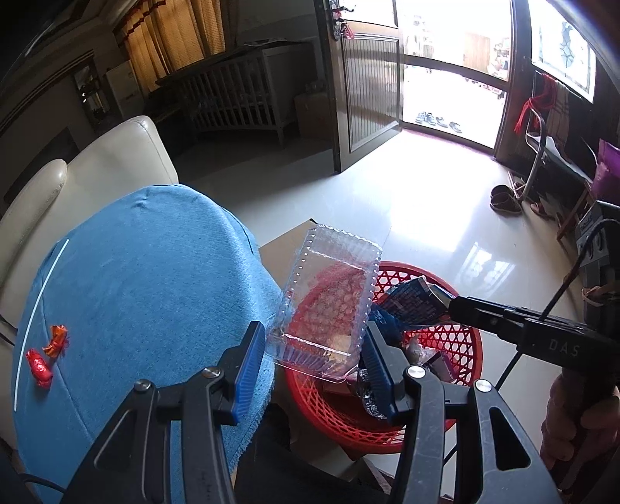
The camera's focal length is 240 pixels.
> In this picture, how far from the camera is the blue cloth at column 136, row 271? Reply in plain English.
Looks like 30.5cm.
> Please tell me the depth of the red basket at column 461, row 337 as seen from the camera. Reply in plain English.
Around 26.0cm.
> does the camera sit more than 70cm from the spot at column 503, row 201
yep
> Depth reading at the spot at column 192, row 310? Reply in plain English.
Around 25.2cm.
> Which lies at a shorter distance from the camera: the spot at column 467, row 237 or the spot at column 360, row 425? Reply in plain English.
It looks like the spot at column 360, row 425 is nearer.
